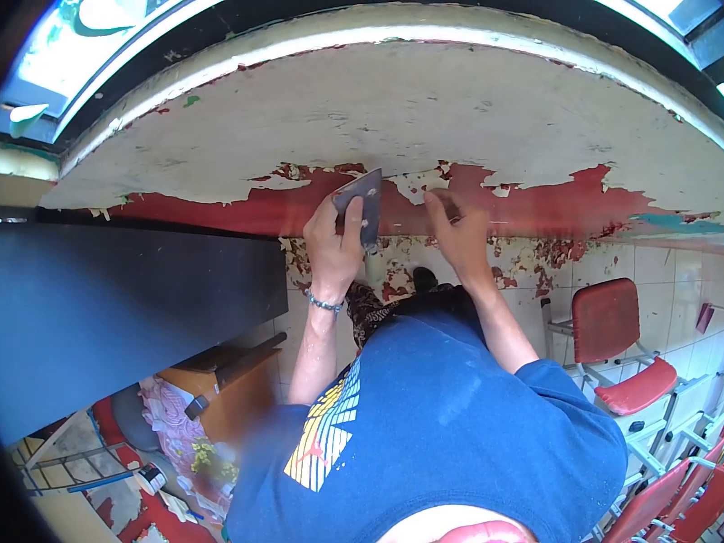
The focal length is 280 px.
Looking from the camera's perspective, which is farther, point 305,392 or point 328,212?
point 305,392

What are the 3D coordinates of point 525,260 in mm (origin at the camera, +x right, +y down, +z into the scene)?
(916, -65, 1367)

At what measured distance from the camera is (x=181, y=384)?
88.4 cm

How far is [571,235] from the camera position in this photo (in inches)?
51.90

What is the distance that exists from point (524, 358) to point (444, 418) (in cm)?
22.9

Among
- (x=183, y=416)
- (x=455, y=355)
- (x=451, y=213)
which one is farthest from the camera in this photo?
(x=183, y=416)

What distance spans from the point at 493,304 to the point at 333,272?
8.90 inches

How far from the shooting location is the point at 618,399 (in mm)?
646

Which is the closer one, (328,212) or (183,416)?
(328,212)

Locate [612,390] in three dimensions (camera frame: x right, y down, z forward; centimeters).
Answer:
(101.4, 50.3, 70.9)

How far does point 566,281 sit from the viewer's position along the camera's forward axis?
4.313 feet

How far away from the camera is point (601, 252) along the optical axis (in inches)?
50.06

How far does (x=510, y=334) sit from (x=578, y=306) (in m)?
0.917

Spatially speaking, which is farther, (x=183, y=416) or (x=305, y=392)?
(x=183, y=416)

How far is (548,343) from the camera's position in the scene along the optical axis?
129.0cm

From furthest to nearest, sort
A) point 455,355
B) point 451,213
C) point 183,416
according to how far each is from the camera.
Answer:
point 183,416
point 451,213
point 455,355

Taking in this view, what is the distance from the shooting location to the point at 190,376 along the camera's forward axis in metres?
0.874

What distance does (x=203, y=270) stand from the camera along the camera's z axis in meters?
0.905

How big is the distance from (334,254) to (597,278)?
5.799ft

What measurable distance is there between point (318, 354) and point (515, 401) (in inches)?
10.63

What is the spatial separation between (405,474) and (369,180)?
0.301 meters

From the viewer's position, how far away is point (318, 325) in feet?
1.202

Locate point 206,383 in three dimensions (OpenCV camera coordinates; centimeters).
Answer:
(-60.2, 41.9, 87.4)
